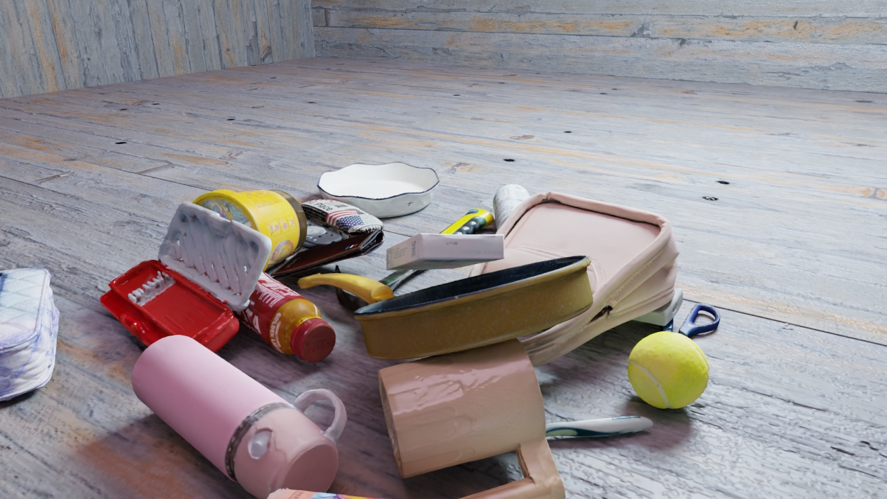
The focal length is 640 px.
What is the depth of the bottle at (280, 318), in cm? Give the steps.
Opposite edges: (250, 295), (332, 349)
Physical size ~ 10.1 cm
Size in pixels = sqrt((332 - 250)**2 + (349 - 295)**2) = 98 px
Depth = focal length * physical size / size in pixels = 640 * 10.1 / 98 = 66.0 cm
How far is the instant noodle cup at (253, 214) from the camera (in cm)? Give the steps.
Opposite edges: (217, 189), (291, 255)
Physical size ~ 12.4 cm
Size in pixels = sqrt((291 - 217)**2 + (255 - 189)**2) = 99 px
Depth = focal length * physical size / size in pixels = 640 * 12.4 / 99 = 80.2 cm
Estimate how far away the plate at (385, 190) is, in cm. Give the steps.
Opposite edges: (317, 186), (439, 181)
Physical size ~ 20.4 cm
Size in pixels = sqrt((439 - 317)**2 + (186 - 181)**2) = 122 px
Depth = focal length * physical size / size in pixels = 640 * 20.4 / 122 = 107.0 cm
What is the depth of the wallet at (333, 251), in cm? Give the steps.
Opposite edges: (268, 273), (383, 240)
Physical size ~ 14.7 cm
Size in pixels = sqrt((383 - 268)**2 + (273 - 240)**2) = 120 px
Depth = focal length * physical size / size in pixels = 640 * 14.7 / 120 = 78.4 cm
